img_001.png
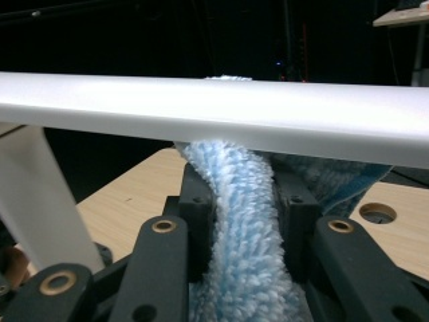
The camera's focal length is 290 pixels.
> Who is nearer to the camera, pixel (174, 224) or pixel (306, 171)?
Pixel (174, 224)
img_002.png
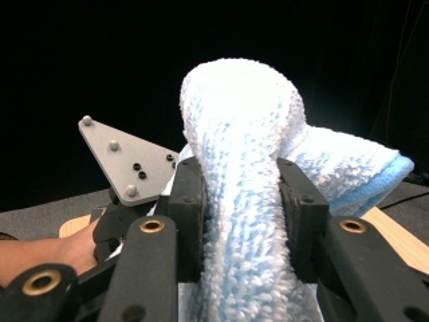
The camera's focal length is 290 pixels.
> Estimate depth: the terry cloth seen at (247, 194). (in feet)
About 0.3 ft
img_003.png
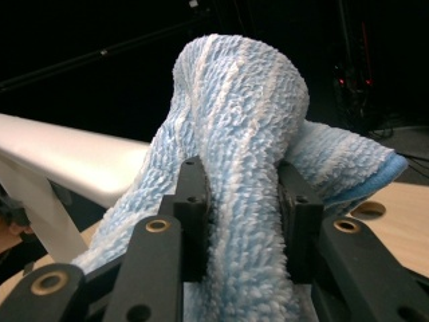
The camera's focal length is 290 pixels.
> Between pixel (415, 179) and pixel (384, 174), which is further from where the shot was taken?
Pixel (415, 179)
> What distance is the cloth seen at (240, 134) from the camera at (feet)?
About 0.3 ft
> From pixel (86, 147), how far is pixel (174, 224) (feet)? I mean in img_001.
About 4.6 ft
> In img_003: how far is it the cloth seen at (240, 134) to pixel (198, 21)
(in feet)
About 5.6 ft
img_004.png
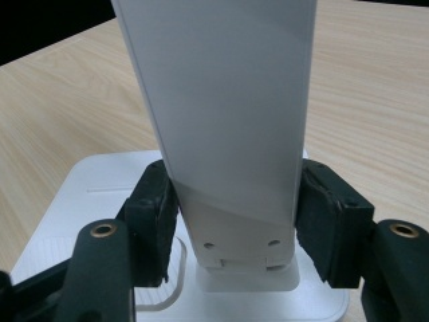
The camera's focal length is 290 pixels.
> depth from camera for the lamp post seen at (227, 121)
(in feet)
About 0.2 ft
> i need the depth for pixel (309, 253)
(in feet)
About 0.3 ft
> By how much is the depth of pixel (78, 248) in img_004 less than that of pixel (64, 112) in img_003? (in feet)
4.0 ft
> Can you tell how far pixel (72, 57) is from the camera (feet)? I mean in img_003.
About 4.1 ft
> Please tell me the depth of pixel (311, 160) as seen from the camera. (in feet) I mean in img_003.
About 0.4 ft
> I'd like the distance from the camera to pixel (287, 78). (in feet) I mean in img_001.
About 6.8 ft
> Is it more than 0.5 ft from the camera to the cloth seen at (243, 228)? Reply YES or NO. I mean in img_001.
NO
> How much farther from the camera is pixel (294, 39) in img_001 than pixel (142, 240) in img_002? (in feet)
6.5 ft
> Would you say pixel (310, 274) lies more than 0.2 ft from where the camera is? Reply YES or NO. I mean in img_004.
YES
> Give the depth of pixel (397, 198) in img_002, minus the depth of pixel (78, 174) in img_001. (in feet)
0.9 ft
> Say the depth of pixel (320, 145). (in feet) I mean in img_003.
About 0.4 ft
